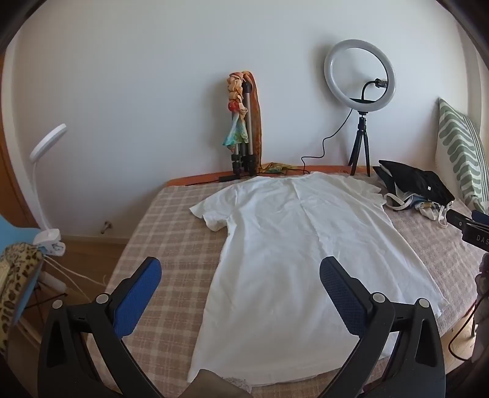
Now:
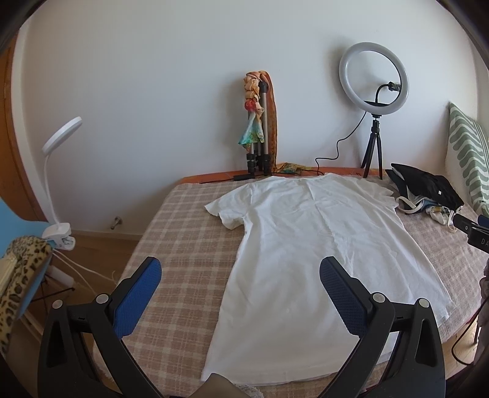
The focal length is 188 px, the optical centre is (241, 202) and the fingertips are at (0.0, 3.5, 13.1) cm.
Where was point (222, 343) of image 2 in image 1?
[207, 345]
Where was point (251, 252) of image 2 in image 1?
[235, 254]
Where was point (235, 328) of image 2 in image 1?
[220, 331]
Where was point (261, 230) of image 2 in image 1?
[245, 232]
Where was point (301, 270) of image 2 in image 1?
[286, 271]
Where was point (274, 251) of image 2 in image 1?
[258, 252]
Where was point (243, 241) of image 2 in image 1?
[226, 243]
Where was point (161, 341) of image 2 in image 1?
[148, 344]
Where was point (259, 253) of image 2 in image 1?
[242, 255]
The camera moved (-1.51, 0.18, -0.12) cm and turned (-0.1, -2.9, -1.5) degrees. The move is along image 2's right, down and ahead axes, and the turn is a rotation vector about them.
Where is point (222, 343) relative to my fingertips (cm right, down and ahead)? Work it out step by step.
Match in image 1: (207, 345)
Lens distortion: too large to triangulate
Estimated depth ≈ 20.1 cm
Right of the camera ≈ -2.5 cm
Down from the camera ≈ 19.1 cm
From the fingertips = (right, down, depth) − fingertips = (-2.5, 19.1, 20.1) − (0.0, 3.5, 13.1) = (-2.5, 15.6, 7.0) cm
Would the fingertips close on that exact spot? no
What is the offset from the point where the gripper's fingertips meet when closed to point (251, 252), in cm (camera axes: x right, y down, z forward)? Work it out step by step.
Match in image 1: (235, 254)
Lens distortion: small
With the camera's turn undone = (235, 254) rotated by (0.1, 2.9, 1.5) degrees = (243, 254)
Disparity in x = 243 − 251 = -8 px, too small to triangulate
Estimated depth ≈ 32.9 cm
Right of the camera ≈ 1.9 cm
Down from the camera ≈ 9.0 cm
From the fingertips = (right, down, depth) − fingertips = (1.9, 9.0, 32.9) − (0.0, 3.5, 13.1) = (1.9, 5.5, 19.8) cm
Would the fingertips close on that exact spot? no
